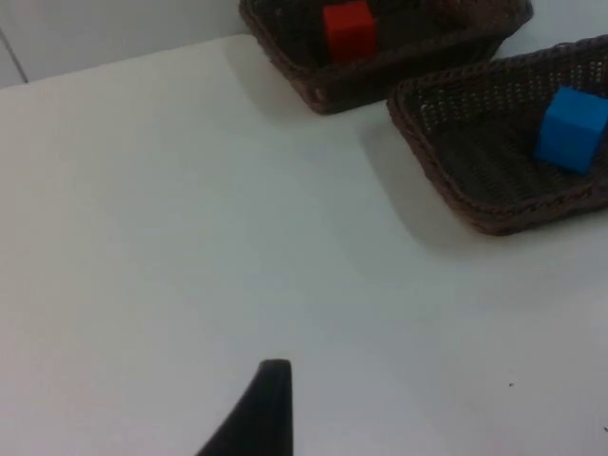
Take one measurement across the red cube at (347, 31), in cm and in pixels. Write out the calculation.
True size: about 5.3 cm
Edges: (326, 36), (374, 27)
Apparent size = sqrt((374 - 326)^2 + (36 - 27)^2) = 49 px
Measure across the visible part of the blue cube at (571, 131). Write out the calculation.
True size: about 6.9 cm
Edges: (560, 167), (585, 93)
Apparent size = sqrt((585 - 560)^2 + (167 - 93)^2) = 78 px
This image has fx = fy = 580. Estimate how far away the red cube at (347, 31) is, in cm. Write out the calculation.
Distance from the camera = focal length * true size / apparent size = 580 * 5.3 / 49 = 62.7 cm
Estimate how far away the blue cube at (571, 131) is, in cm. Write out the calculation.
Distance from the camera = focal length * true size / apparent size = 580 * 6.9 / 78 = 51.3 cm
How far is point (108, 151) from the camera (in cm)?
61.4
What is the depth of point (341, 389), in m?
0.425
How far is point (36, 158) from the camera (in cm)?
61.2
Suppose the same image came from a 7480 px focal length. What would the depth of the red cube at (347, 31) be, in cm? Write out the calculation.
Distance from the camera = focal length * true size / apparent size = 7480 * 5.3 / 49 = 809.1 cm
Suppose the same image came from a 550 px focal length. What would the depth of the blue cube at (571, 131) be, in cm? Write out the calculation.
Distance from the camera = focal length * true size / apparent size = 550 * 6.9 / 78 = 48.7 cm
